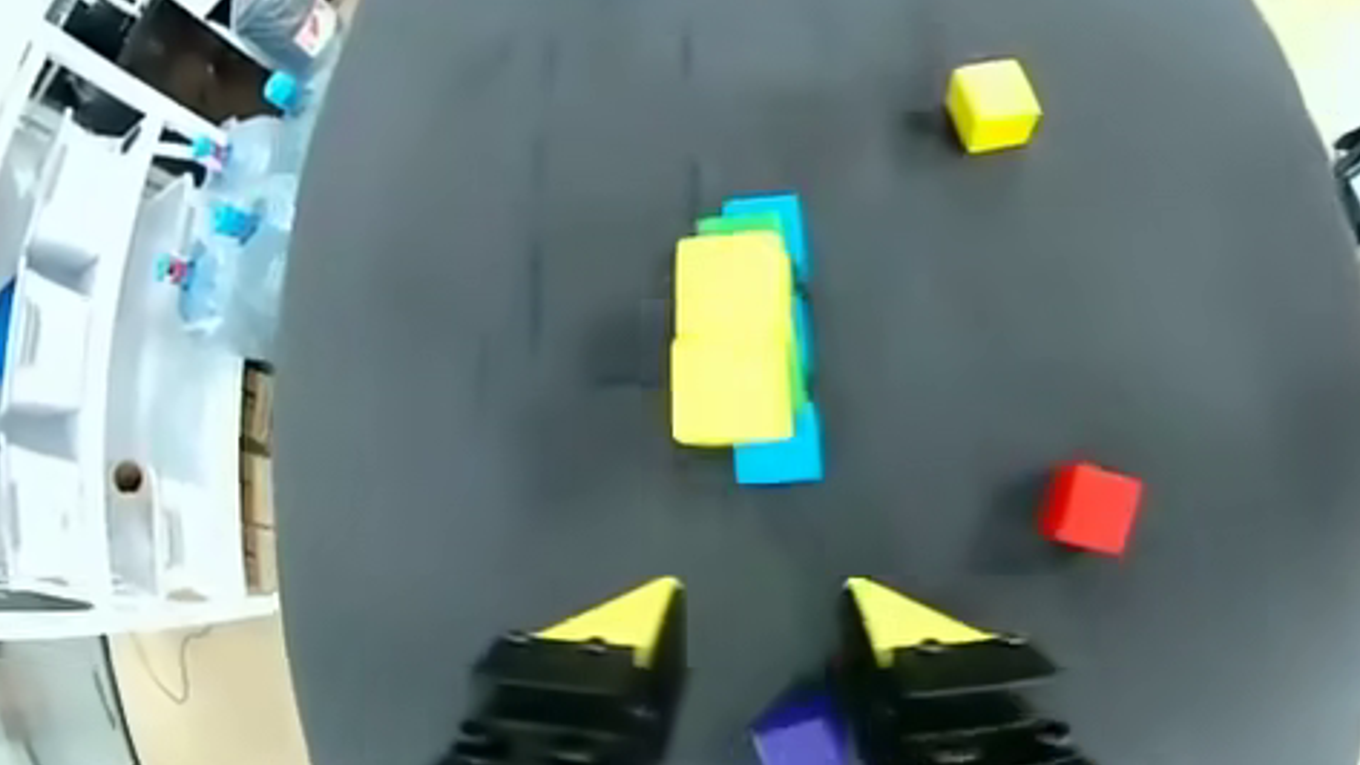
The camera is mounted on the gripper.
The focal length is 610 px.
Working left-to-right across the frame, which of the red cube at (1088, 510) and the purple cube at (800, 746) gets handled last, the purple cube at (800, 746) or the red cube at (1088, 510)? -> the red cube
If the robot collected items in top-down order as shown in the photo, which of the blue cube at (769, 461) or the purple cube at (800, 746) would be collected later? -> the purple cube
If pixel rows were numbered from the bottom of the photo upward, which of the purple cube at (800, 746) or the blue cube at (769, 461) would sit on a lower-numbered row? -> the purple cube
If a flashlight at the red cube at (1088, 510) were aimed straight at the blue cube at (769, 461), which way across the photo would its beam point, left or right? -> left
